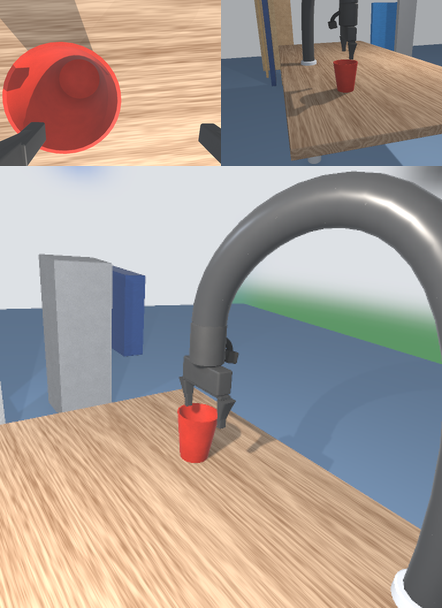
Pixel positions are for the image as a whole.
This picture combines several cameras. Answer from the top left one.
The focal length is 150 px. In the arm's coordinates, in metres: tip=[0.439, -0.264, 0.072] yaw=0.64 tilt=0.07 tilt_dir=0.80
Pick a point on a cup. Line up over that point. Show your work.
Cup: at (63, 95)
Spot straight below the gripper: (109, 90)
Offset right in the picture ≈ -0.065 m
Offset up in the picture ≈ -0.004 m
Picture right, in the arm's axes = (cos(yaw), sin(yaw)) = (cos(0.64), sin(0.64)) = (0.802, 0.597)
Picture up, in the arm's axes = (-sin(yaw), cos(yaw)) = (-0.597, 0.802)
Move = offset right × picture right + offset up × picture up = -0.065 × (0.802, 0.597) + (-0.004) × (-0.597, 0.802) = (-0.050, -0.042) m
Target = tip + move = (0.439, -0.264) + (-0.050, -0.042) = (0.389, -0.306) m
Length of the move = √((-0.050)² + (-0.042)²) = 0.065 m
Lined up already (within 0.02 m)? 0.065 ≥ 0.02, so no
